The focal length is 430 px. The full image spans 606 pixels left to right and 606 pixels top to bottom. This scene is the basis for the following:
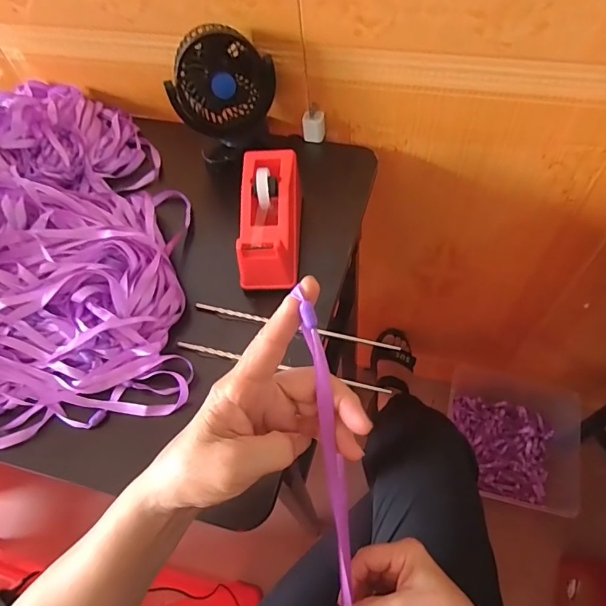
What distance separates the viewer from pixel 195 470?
24.0 centimetres

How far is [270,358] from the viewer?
0.252 m

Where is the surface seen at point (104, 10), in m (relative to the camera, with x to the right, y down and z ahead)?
(-0.246, -0.362, 0.600)

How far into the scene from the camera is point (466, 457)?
48.5cm

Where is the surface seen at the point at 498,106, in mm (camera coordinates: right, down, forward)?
(244, -239, 543)

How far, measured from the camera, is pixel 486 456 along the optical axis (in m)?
0.991

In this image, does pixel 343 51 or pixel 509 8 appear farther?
pixel 343 51

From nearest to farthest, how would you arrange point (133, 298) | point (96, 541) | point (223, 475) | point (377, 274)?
point (223, 475) < point (96, 541) < point (133, 298) < point (377, 274)

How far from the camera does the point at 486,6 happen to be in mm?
468

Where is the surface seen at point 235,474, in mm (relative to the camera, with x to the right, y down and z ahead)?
(-38, 99, 238)

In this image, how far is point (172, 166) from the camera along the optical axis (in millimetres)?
632

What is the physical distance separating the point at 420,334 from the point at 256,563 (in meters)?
0.700

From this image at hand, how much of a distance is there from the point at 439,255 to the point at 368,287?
23.0 centimetres

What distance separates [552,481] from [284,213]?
0.984m

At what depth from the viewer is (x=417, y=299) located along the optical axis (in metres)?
0.933

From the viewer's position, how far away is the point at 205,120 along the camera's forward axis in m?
0.585

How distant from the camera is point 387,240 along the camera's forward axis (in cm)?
78.0

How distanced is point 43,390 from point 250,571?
809mm

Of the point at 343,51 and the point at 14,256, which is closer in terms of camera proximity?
the point at 14,256

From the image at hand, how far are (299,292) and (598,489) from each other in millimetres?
1364

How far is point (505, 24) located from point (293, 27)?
0.236 m

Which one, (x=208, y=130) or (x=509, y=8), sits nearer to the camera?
(x=509, y=8)

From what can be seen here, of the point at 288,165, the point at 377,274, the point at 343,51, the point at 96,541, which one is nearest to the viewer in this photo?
the point at 96,541
